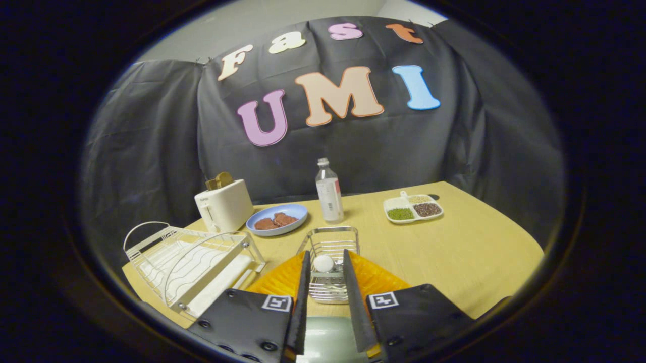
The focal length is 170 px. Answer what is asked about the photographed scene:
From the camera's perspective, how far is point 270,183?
804mm

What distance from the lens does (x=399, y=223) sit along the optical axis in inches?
13.97

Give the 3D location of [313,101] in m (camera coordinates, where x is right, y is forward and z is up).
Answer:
(-0.060, 0.628, 0.433)

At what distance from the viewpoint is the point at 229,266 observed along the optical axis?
9.75 inches

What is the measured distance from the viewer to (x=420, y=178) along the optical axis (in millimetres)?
595

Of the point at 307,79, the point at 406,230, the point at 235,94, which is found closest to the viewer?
the point at 406,230

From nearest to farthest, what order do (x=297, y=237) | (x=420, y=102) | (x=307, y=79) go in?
1. (x=297, y=237)
2. (x=420, y=102)
3. (x=307, y=79)

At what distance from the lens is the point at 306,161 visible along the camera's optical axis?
0.73 meters

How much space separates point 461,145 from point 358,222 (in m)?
0.57

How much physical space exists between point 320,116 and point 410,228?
1.941 feet

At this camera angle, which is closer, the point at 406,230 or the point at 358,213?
the point at 406,230

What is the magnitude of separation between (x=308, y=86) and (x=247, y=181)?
2.083ft

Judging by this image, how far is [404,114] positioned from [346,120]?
9.58 inches

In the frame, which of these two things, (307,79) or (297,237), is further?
(307,79)

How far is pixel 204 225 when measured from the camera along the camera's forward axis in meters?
0.55

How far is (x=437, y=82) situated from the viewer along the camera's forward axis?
44.8cm

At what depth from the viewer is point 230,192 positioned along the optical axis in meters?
0.46

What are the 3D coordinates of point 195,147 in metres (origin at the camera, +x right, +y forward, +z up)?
(-0.839, 0.774, 0.298)

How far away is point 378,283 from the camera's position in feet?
0.28

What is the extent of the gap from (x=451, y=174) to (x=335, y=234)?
56.3 cm

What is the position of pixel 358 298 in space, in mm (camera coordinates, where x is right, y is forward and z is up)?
(17, 69, -69)

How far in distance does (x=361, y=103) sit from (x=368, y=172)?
337 millimetres
